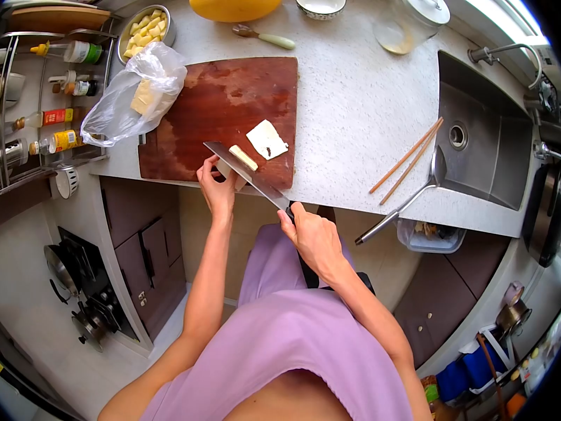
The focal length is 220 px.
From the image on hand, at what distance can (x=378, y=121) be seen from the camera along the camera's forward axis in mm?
404

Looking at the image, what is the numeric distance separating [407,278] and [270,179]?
5.471 feet

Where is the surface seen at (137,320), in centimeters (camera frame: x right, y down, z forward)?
(-79.1, 63.6, 90.5)

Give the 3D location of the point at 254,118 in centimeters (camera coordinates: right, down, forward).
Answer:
(-5.0, -18.6, 40.9)

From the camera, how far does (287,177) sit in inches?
17.67

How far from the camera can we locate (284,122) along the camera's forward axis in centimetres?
40.7

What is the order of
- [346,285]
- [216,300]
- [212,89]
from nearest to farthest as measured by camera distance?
1. [346,285]
2. [216,300]
3. [212,89]

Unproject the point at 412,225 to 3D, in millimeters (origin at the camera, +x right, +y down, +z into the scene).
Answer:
(418, 49, 586)

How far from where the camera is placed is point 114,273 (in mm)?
742

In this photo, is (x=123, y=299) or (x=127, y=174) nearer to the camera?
(x=127, y=174)

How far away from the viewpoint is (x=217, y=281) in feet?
1.195

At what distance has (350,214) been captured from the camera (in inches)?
52.41

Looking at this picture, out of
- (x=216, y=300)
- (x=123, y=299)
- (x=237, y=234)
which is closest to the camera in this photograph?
(x=216, y=300)

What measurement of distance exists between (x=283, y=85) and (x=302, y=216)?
26.1 cm

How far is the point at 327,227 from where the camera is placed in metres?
0.347

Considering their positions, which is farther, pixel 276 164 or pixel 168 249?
pixel 168 249

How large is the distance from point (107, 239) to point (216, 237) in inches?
27.54

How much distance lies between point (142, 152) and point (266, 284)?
0.458 metres

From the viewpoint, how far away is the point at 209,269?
359 mm

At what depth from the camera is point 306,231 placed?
0.332 m

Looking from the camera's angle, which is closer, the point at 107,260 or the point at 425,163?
the point at 425,163

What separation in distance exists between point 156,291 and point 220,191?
1.135 m

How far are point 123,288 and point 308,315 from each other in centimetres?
99.1
